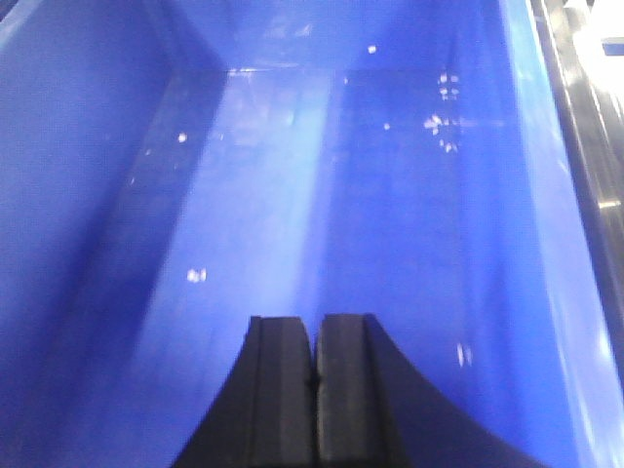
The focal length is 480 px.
The spot at pixel [50, 46] closer than 70 cm to the lens? yes
what depth is the spot at pixel [278, 299] at approx. 37.6 cm
Assess if the spot at pixel [482, 18] is at a larger distance from the camera than the spot at pixel [132, 173]. no
Estimate the real-world distance between the spot at pixel [403, 37] and the spot at pixel [50, 46]. approx. 32.5 cm
Kindly provide the distance between the spot at pixel [278, 299] and the spot at pixel [482, 18]. approx. 26.1 cm
which is deeper the spot at pixel [287, 320] or the spot at pixel [403, 37] the spot at pixel [403, 37]
Quick check: how far is the spot at pixel [132, 173] from the spot at pixel [287, 320]? approx. 40.7 cm
Along the viewing direction, how far away is the spot at pixel [311, 229]? approx. 41.3 cm
